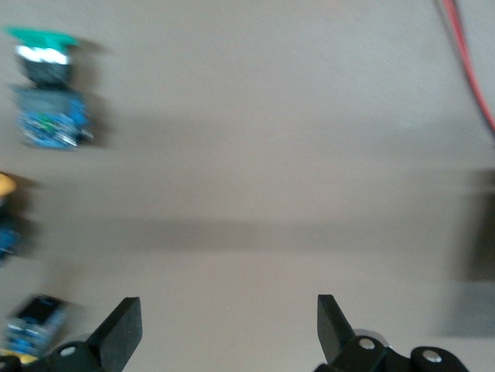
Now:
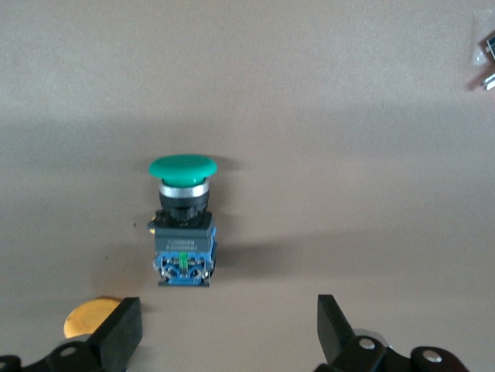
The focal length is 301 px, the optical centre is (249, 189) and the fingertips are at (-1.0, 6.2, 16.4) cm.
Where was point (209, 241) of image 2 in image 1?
[72, 109]
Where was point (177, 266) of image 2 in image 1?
[41, 128]
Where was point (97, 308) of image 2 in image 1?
out of view
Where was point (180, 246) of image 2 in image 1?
[42, 109]
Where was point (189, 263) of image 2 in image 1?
[52, 127]
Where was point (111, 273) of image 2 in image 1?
out of view
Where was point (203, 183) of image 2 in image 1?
[60, 51]
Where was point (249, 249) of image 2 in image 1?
[117, 128]
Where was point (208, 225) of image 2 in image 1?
[68, 93]
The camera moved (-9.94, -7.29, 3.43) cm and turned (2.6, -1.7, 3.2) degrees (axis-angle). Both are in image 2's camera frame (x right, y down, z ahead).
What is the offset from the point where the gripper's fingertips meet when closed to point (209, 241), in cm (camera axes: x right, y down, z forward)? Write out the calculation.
In image 1: (72, 109)
Lens distortion: small
With the camera's turn undone = (72, 109) rotated by (-2.6, 1.7, -3.2) degrees = (82, 134)
Parallax in x = 82 - 209 = -127 px
Pixels from centre = 82 - 249 = -167 px
Depth = (focal length * move right - pixels from centre * move ahead) / parallax = (301 * (-9.94) - (-167) * 3.43) / (-127) = (-2991.94 - (-572.81)) / (-127) = -2419.13 / (-127) = 19.0 cm
Right of the camera = (x - centre x) * depth / focal length = (209 - 249) * 19.0 / 301 = -2.5 cm
Down from the camera = (y - centre y) * depth / focal length = (241 - 189) * 19.0 / 301 = 3.3 cm
Offset = (right, down, depth) - fingertips = (-2.5, 3.3, 19.0) - (-1.0, 6.2, 16.4) = (-1.5, -2.9, 2.6) cm
Between the fingers? no
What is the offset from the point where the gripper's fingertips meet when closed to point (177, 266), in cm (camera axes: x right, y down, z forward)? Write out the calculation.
In image 1: (41, 128)
Lens distortion: small
With the camera's turn undone = (41, 128) rotated by (-2.6, 1.7, -3.2) degrees = (53, 154)
Parallax in x = 53 - 177 = -124 px
Pixels from centre = 53 - 249 = -196 px
Depth = (focal length * move right - pixels from centre * move ahead) / parallax = (301 * (-9.94) - (-196) * 3.43) / (-124) = (-2991.94 - (-672.28)) / (-124) = -2319.66 / (-124) = 18.7 cm
Right of the camera = (x - centre x) * depth / focal length = (177 - 249) * 18.7 / 301 = -4.5 cm
Down from the camera = (y - centre y) * depth / focal length = (266 - 189) * 18.7 / 301 = 4.8 cm
Offset = (right, down, depth) - fingertips = (-4.5, 4.8, 18.7) - (-1.0, 6.2, 16.4) = (-3.5, -1.4, 2.3) cm
Between the fingers? no
